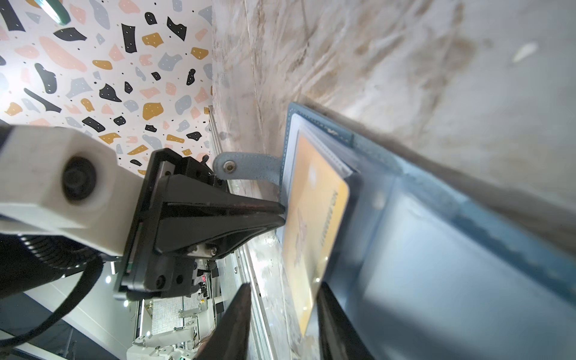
**Question:** Is the golden-yellow credit card at column 319, row 190 within a radius of 60 mm around the gripper fingertips? Yes or no?
**Answer:** Yes.

